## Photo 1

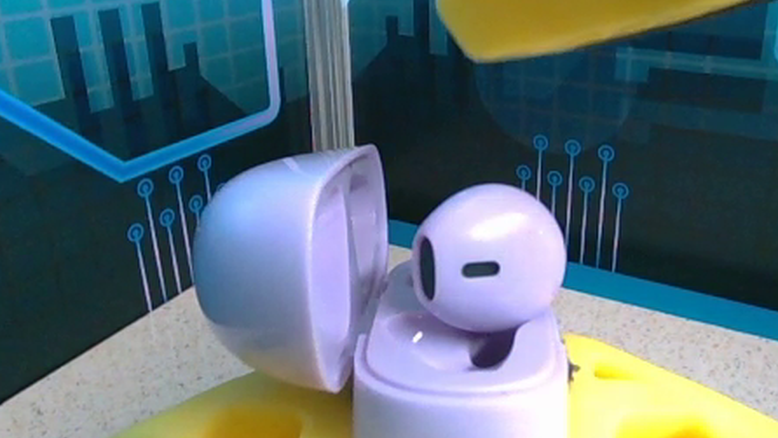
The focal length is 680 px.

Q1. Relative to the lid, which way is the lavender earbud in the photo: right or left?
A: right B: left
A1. A

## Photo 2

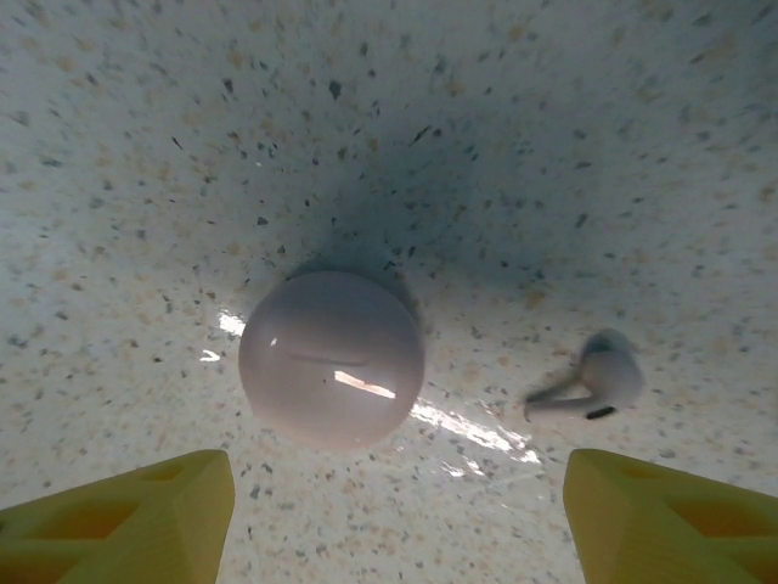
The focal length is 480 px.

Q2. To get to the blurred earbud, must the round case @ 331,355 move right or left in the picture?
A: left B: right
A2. B

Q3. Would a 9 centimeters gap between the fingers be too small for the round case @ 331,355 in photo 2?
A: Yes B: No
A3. B

